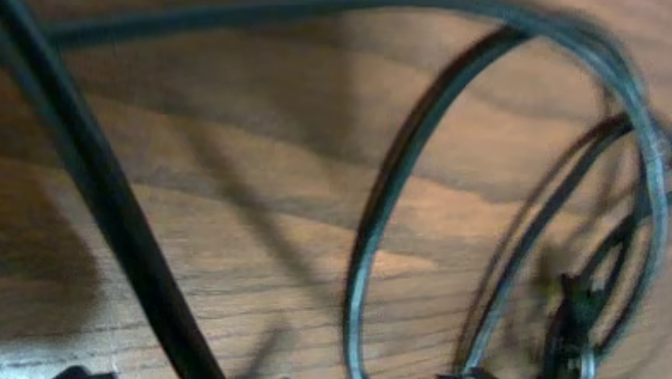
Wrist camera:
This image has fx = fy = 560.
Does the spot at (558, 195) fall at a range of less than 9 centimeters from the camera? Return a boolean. False
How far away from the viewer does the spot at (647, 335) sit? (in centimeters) 27.1 centimeters.
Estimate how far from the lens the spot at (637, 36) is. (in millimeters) 192 millimeters.
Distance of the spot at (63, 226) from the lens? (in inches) 3.7 inches.
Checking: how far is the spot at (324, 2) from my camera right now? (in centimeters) 11.5 centimeters.
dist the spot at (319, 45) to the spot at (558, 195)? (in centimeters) 10.4 centimeters.
